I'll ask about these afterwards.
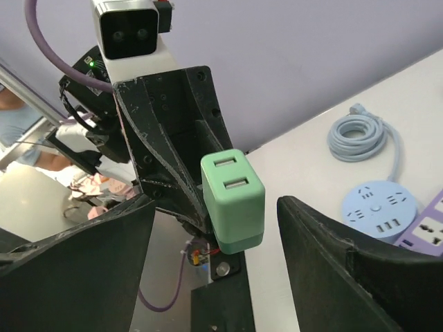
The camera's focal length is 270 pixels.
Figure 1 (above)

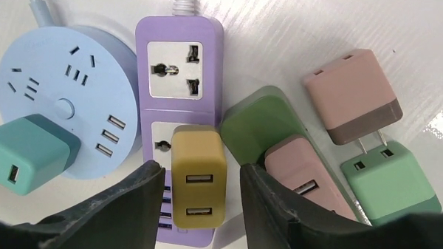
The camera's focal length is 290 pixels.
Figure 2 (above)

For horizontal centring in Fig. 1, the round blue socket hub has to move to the left.
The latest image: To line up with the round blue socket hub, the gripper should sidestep left.
